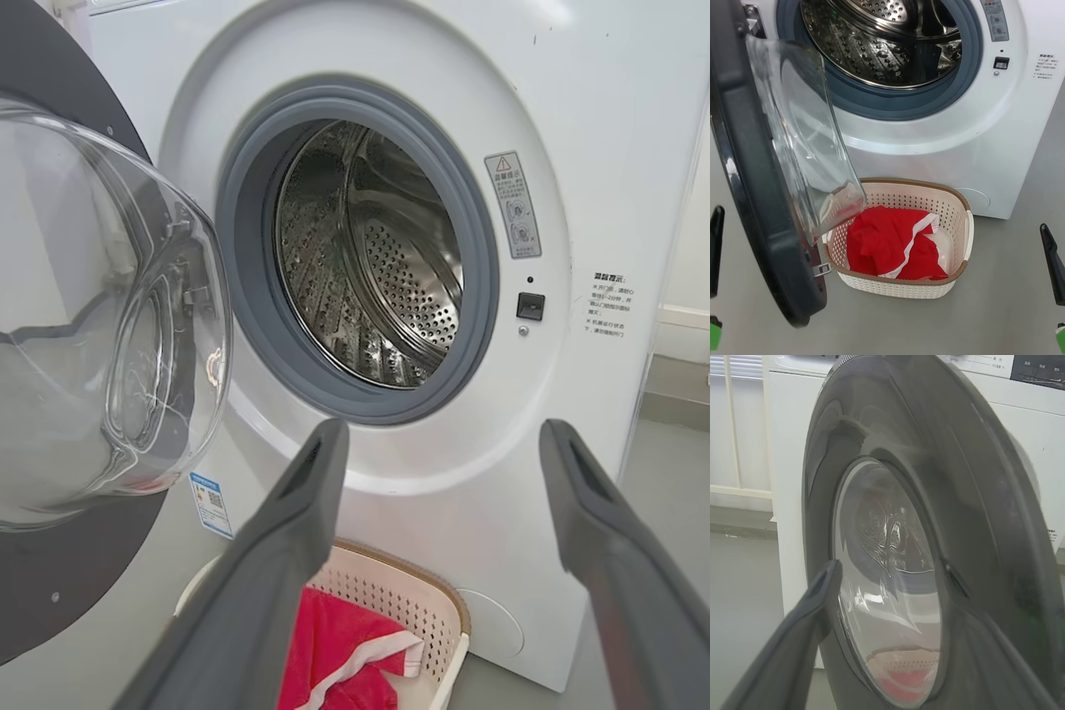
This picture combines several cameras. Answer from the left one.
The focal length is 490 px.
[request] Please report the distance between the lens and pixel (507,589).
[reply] The distance from the camera to pixel (507,589) is 0.480 m.
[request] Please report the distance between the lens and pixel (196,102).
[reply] The distance from the camera to pixel (196,102) is 0.504 m.
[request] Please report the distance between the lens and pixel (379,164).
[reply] The distance from the camera to pixel (379,164) is 0.738 m.
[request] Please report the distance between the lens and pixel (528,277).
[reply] The distance from the camera to pixel (528,277) is 0.376 m.
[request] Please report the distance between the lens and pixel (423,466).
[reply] The distance from the camera to pixel (423,466) is 0.508 m.
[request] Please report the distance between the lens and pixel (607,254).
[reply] The distance from the camera to pixel (607,254) is 0.319 m.
